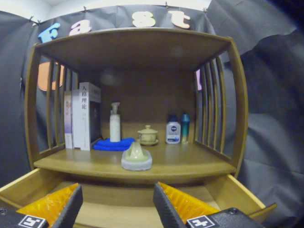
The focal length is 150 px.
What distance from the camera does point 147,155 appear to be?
34.0cm

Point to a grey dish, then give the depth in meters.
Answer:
[136, 158], 0.313 meters

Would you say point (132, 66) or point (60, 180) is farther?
point (132, 66)

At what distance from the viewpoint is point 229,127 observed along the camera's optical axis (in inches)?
35.32

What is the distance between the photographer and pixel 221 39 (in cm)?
32.4

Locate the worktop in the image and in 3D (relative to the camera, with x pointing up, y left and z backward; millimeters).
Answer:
[189, 167], at (-145, -100, -332)

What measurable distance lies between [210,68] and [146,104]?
328 millimetres

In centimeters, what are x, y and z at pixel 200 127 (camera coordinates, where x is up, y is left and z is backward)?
(-6.1, -21.3, -60.5)

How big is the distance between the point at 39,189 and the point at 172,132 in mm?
538

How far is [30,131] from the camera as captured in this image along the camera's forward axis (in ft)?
0.919

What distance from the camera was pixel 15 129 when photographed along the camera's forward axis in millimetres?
772

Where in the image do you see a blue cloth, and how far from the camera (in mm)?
[114,145], 484 mm

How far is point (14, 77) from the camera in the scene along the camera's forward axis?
75.1 centimetres

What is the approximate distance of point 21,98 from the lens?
0.855 m

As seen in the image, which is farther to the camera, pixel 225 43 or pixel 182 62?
pixel 182 62

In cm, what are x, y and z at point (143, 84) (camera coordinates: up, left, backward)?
(15.2, 3.2, -64.5)

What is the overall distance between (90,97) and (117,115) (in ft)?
0.485

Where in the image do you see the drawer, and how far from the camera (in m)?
[121, 216], 0.247 m

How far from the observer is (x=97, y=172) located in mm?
281

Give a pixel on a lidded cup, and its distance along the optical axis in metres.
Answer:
[146, 136], 0.558 metres

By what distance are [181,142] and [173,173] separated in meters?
0.341

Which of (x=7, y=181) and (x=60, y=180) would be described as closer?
(x=60, y=180)

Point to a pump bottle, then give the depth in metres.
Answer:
[115,122], 0.583 metres
